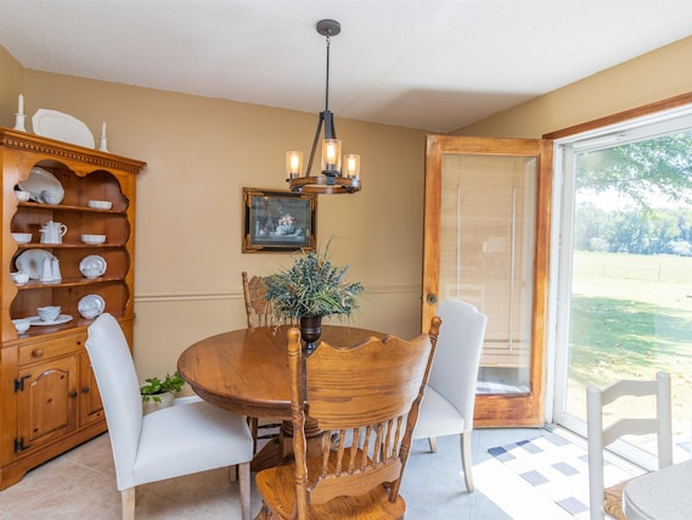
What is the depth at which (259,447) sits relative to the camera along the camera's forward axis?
270 cm

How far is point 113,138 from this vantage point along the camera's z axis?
9.95ft

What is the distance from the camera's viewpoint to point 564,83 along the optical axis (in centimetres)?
286

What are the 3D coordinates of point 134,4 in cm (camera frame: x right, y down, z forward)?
(-106, -128, 202)

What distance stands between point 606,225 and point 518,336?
982 millimetres

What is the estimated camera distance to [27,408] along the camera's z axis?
2.23 m

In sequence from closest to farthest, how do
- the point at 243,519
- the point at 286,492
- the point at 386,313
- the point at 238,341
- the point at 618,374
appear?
1. the point at 286,492
2. the point at 243,519
3. the point at 238,341
4. the point at 618,374
5. the point at 386,313

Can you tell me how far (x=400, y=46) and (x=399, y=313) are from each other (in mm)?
2508

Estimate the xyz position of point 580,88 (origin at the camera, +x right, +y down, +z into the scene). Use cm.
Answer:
(160, -117, 279)

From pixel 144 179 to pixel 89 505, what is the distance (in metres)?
2.18

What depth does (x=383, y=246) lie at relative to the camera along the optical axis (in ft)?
13.3

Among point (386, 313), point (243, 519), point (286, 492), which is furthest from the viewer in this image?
point (386, 313)

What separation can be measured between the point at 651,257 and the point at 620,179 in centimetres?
54

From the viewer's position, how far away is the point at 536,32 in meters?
2.21

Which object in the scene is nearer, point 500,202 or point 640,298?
point 640,298

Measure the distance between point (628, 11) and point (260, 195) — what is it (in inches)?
104

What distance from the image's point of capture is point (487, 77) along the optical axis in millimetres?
2839

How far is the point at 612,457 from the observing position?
264cm

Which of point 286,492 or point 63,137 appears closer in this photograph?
point 286,492

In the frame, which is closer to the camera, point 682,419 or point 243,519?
point 243,519

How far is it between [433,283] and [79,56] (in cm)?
278

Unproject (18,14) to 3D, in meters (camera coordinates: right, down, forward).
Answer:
(-1.72, -1.29, 2.12)

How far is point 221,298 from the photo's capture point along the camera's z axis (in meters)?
3.40
